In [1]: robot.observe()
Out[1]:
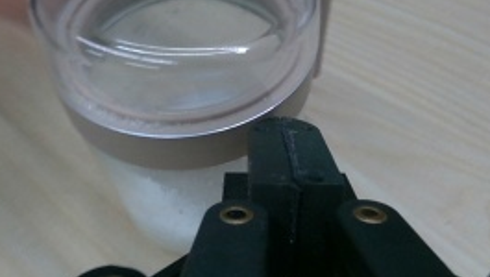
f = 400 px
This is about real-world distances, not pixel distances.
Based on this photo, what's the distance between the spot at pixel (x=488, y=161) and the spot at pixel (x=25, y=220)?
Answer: 0.224 m
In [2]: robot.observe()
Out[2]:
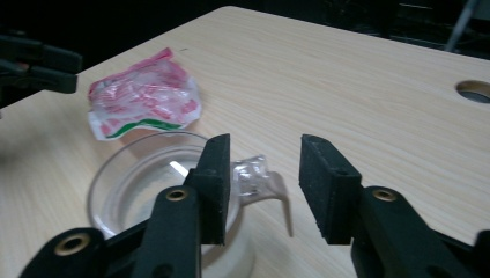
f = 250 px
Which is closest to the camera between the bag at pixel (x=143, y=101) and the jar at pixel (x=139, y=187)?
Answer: the jar
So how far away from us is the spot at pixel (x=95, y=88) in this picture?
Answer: 0.348 m
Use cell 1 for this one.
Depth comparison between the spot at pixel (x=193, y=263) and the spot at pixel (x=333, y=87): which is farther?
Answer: the spot at pixel (x=333, y=87)
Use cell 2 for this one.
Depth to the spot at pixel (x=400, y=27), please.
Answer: 1.708 m
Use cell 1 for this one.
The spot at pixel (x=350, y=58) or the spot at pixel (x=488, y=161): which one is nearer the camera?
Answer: the spot at pixel (x=488, y=161)
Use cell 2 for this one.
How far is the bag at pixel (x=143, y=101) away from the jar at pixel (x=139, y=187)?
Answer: 0.185 m
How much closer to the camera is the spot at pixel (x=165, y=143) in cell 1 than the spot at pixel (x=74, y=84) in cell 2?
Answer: 0.193 m
